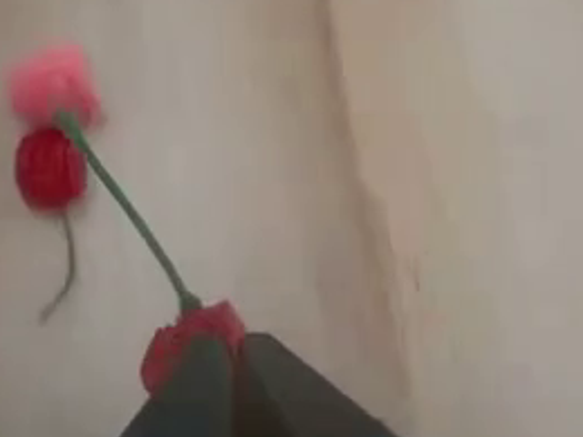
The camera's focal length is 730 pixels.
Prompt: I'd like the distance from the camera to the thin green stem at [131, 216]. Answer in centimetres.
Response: 22

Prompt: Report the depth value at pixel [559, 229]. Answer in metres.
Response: 0.24

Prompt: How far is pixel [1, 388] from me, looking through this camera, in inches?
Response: 8

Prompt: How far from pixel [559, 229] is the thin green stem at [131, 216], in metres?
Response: 0.13

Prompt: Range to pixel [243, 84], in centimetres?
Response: 24

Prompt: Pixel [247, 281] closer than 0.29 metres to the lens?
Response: Yes.

